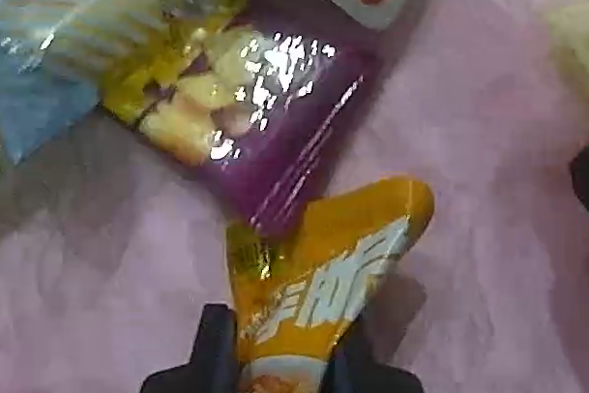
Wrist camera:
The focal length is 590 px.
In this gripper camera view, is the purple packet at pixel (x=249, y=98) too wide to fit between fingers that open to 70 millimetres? no
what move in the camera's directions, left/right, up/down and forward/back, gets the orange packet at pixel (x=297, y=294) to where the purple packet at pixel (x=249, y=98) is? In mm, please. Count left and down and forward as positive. +10, -41, +18
